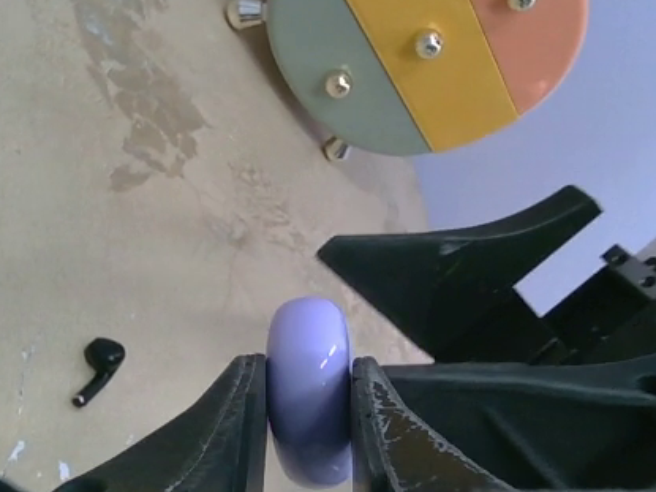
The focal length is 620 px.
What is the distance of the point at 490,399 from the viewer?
0.547 feet

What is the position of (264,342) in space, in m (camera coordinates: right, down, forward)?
(-0.041, 0.062, 0.396)

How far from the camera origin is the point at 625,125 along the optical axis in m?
0.772

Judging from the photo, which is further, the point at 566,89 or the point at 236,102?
the point at 566,89

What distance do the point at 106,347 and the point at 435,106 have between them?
1.148 feet

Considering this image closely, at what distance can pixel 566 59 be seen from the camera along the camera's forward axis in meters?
0.483

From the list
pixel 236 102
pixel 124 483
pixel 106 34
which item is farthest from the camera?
pixel 236 102

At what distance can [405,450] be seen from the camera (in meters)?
0.089

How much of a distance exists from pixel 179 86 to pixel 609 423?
33.0cm

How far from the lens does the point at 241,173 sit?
0.437 meters

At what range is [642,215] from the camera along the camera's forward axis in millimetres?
747

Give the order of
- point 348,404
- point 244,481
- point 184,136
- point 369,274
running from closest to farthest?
point 244,481
point 348,404
point 369,274
point 184,136

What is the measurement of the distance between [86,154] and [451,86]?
30.5 centimetres

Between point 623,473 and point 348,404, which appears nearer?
point 348,404

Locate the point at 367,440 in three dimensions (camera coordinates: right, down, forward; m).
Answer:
(0.006, 0.030, 0.094)

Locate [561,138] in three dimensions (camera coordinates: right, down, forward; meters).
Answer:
(0.307, -0.141, 0.802)

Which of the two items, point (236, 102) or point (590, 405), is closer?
point (590, 405)

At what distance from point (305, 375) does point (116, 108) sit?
0.830ft

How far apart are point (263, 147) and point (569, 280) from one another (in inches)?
18.72

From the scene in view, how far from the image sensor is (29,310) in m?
0.251

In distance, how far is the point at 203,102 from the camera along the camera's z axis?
42.3 cm

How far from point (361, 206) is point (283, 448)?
500 mm

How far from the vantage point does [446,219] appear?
855 millimetres
